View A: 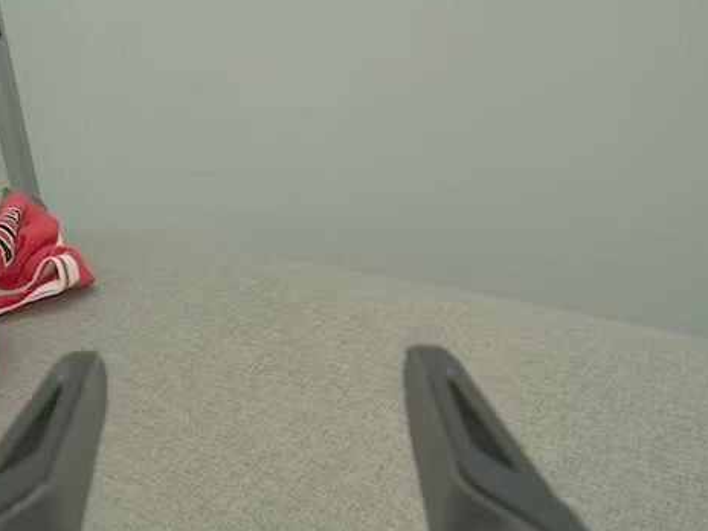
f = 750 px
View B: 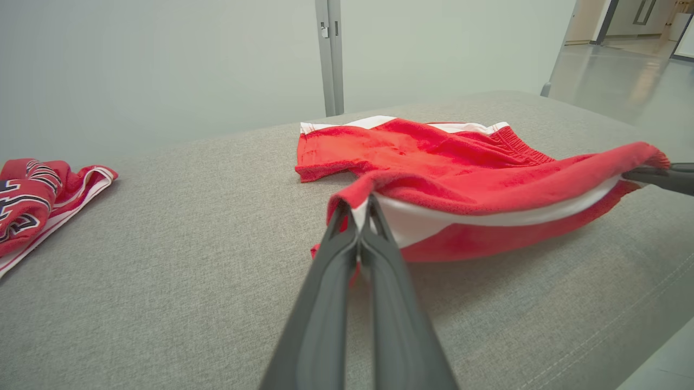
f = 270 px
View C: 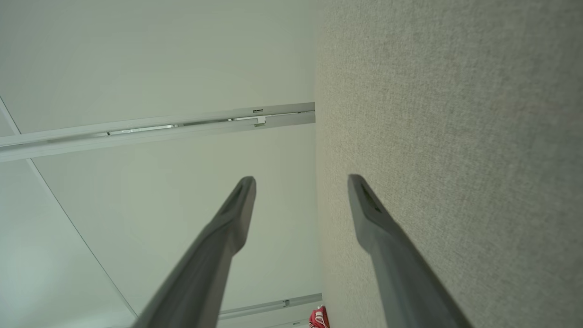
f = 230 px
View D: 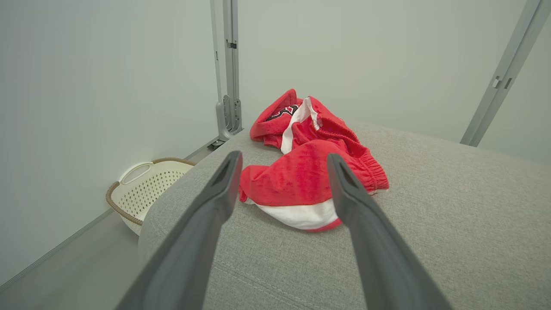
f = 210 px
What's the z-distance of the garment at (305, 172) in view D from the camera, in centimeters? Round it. The distance between the lens and the garment at (305, 172) in view D is 25 centimeters.
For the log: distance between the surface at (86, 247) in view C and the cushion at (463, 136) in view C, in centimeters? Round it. The real-world distance between the surface at (86, 247) in view C and the cushion at (463, 136) in view C is approximately 101 centimeters.
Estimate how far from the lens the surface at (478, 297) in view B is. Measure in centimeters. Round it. Measured from the camera, the surface at (478, 297) in view B is 20 centimeters away.
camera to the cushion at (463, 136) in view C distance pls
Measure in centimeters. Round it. Relative to the camera, the cushion at (463, 136) in view C sits at a depth of 11 centimeters.
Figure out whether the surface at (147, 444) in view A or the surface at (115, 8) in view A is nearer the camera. The surface at (115, 8) in view A and the surface at (147, 444) in view A differ in depth, and the closer of them is the surface at (147, 444) in view A.
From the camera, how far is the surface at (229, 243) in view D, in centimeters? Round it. The camera's distance to the surface at (229, 243) in view D comes out to 25 centimeters.
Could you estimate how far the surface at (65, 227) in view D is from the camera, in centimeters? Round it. The estimated depth of the surface at (65, 227) in view D from the camera is 49 centimeters.
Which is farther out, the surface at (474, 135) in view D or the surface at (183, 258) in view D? Of the surface at (474, 135) in view D and the surface at (183, 258) in view D, the one farther from the camera is the surface at (474, 135) in view D.
